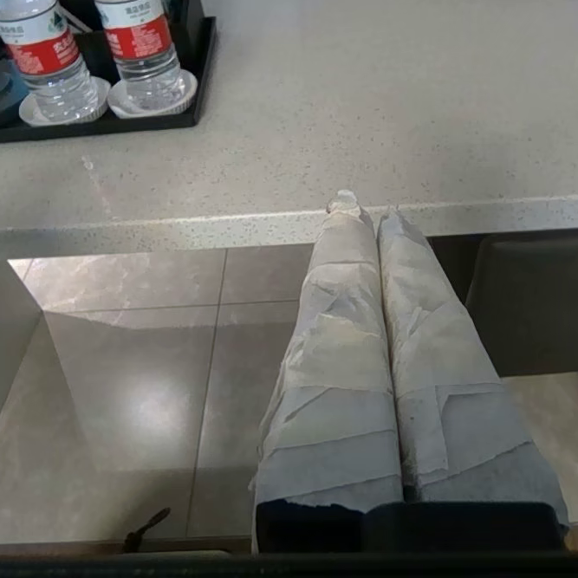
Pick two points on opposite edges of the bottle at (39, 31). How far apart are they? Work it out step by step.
Real size ≈ 5.9 cm
Opposite edges: (8, 45), (65, 21)
Size in the image = sqrt((65 - 8)^2 + (45 - 21)^2) = 62 px
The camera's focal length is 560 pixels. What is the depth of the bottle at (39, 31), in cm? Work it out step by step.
Distance = focal length * real size / size in the image = 560 * 5.9 / 62 = 53.3 cm
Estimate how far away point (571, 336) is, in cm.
67.7
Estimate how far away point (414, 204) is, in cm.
48.1
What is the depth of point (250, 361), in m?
1.349
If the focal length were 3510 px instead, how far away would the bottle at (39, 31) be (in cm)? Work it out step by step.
Distance = focal length * real size / size in the image = 3510 * 5.9 / 62 = 334.0 cm
